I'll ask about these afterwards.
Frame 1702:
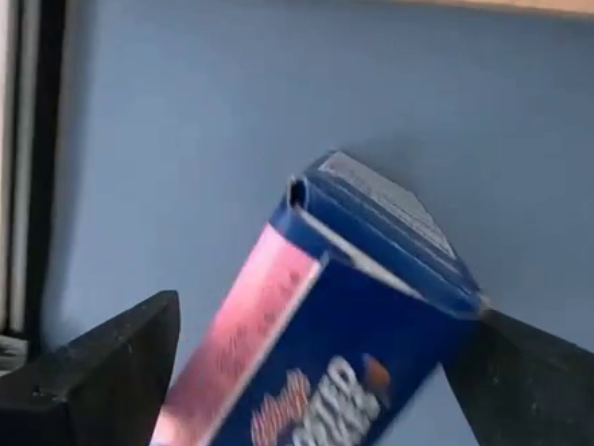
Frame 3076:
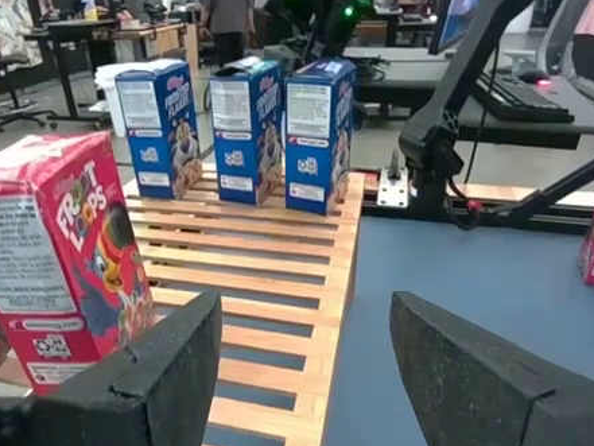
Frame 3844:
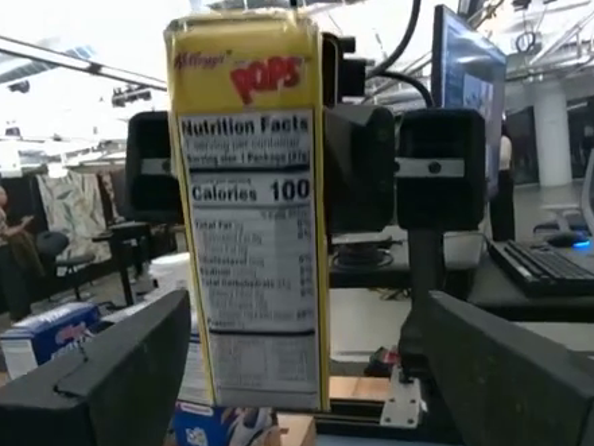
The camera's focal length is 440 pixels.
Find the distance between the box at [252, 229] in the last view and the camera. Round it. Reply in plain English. Depth: 0.12 meters.
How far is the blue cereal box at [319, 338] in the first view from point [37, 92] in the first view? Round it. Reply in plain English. The distance is about 0.21 meters.
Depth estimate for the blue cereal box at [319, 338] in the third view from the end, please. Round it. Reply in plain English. It's 0.08 meters away.
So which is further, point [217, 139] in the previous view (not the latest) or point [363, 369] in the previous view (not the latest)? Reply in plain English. The farther one is point [363, 369] in the previous view (not the latest).
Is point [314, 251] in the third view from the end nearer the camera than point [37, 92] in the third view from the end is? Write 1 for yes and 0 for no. 1
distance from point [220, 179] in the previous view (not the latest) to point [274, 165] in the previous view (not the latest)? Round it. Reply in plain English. Somewhere around 0.06 meters.
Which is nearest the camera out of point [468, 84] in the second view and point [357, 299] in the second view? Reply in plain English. Point [357, 299] in the second view is in front.
